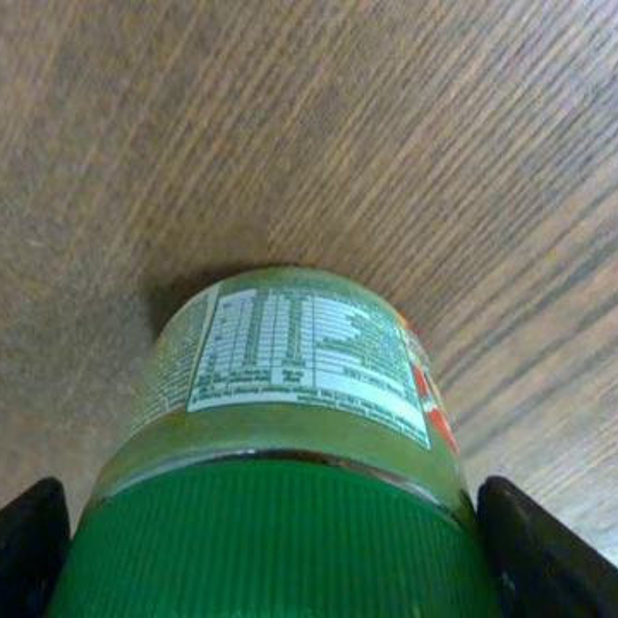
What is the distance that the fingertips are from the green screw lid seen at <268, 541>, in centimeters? 3.1 cm
